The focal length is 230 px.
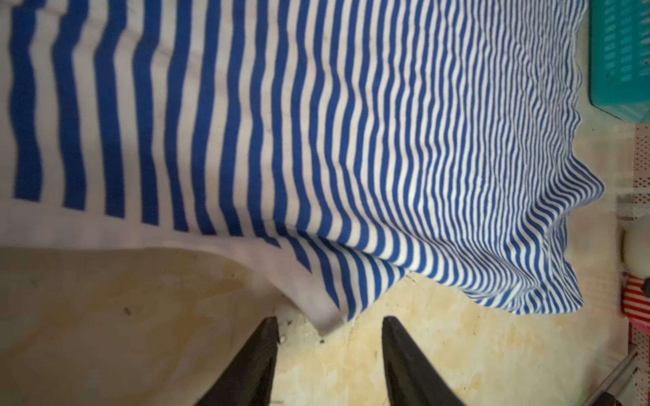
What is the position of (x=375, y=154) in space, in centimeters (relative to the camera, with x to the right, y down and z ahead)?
(2.9, -2.6, 13.5)

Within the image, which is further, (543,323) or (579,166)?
(579,166)

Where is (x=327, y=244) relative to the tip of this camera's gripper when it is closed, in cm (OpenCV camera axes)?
(0.0, -3.0, 2.1)

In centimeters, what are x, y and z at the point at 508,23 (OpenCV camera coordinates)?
(16.4, -15.0, 20.5)

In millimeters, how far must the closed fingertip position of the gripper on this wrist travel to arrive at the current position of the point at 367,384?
70

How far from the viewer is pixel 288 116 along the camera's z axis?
4.30 inches

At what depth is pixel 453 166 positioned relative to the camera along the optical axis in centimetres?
16.8

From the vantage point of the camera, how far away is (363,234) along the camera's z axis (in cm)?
12.0

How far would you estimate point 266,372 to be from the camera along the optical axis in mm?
86

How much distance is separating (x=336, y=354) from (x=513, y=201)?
20.6 cm

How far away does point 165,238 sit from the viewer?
87 millimetres

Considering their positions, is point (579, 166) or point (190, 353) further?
point (579, 166)

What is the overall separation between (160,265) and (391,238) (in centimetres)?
10.8

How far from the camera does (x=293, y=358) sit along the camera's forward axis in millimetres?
114

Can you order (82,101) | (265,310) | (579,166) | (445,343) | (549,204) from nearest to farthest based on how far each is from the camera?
(82,101) → (265,310) → (445,343) → (549,204) → (579,166)

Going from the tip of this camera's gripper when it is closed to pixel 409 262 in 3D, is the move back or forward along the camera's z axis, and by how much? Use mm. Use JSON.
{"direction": "forward", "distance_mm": 39}

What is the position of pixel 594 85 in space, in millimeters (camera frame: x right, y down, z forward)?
(359, -146, 305)

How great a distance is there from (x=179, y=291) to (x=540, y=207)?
0.320 m

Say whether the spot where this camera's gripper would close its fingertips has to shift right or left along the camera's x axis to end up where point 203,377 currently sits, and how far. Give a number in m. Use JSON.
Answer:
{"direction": "left", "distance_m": 0.052}

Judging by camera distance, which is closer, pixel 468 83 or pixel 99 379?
pixel 99 379

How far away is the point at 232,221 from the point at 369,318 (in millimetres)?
95

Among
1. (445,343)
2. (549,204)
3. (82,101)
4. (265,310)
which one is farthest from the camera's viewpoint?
(549,204)

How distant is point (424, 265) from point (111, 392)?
0.498 feet

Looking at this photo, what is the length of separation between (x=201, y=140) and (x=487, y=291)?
0.216 m

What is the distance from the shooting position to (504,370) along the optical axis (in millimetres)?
210

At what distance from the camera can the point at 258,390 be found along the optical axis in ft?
0.260

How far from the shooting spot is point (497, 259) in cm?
19.3
